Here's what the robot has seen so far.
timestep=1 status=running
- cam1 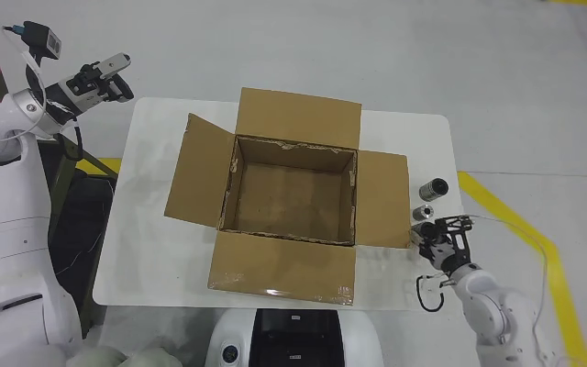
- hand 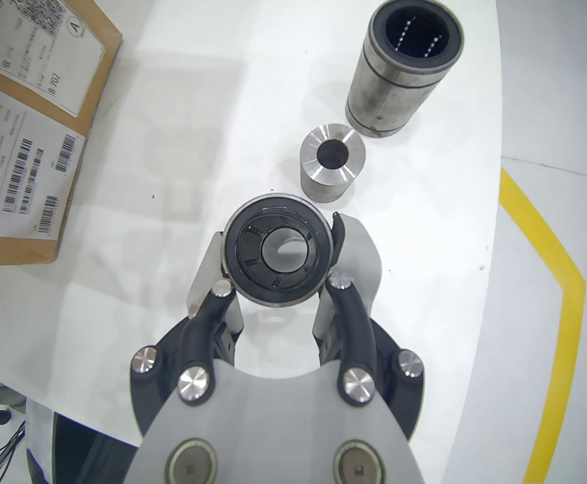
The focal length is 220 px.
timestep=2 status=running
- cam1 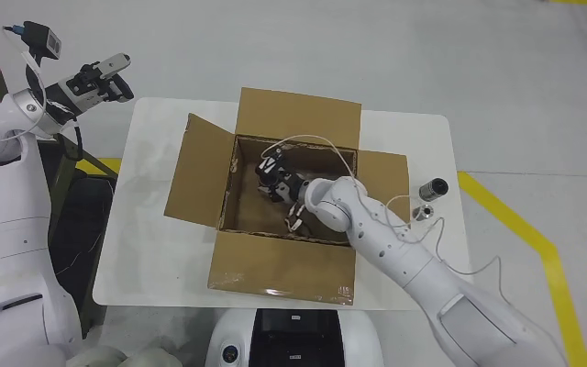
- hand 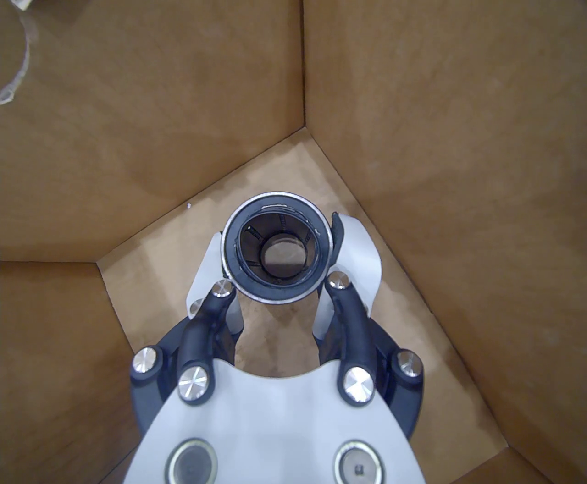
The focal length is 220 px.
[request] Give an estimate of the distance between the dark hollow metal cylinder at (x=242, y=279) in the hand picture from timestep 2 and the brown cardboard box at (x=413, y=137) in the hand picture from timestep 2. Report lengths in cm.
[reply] 8.9 cm
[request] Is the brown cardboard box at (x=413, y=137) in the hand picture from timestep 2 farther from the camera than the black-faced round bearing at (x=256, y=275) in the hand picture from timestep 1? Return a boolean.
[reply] false
